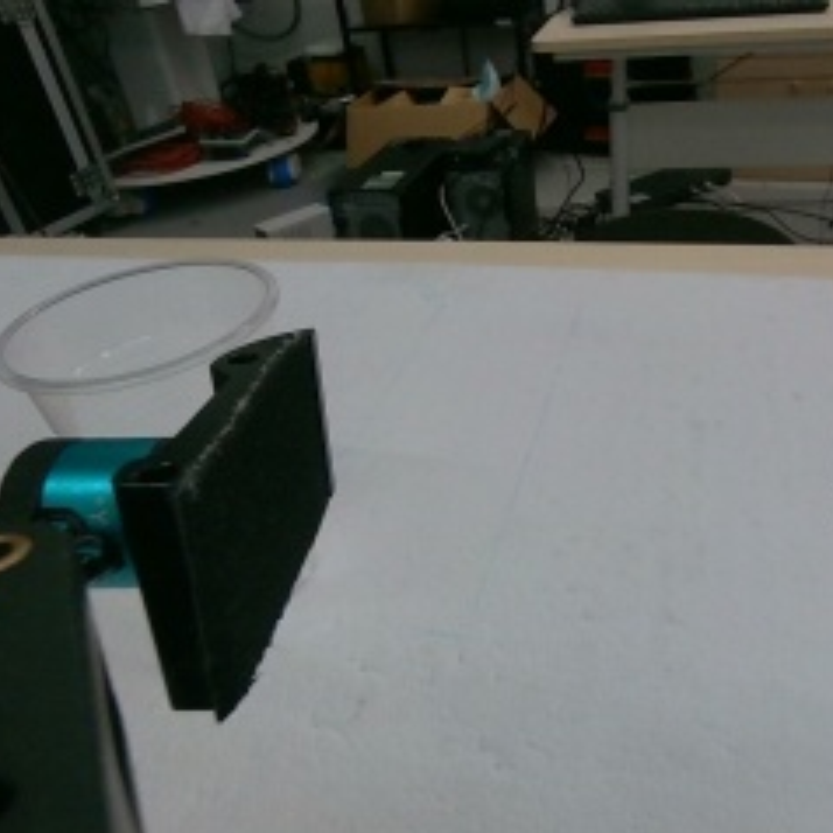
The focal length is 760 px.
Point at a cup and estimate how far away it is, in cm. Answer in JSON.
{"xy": [110, 351], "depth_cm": 21.9}
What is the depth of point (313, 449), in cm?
10.9
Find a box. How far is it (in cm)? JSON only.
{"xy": [397, 113], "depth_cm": 251.0}
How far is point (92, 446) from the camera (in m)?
0.088
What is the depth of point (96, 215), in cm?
236.3
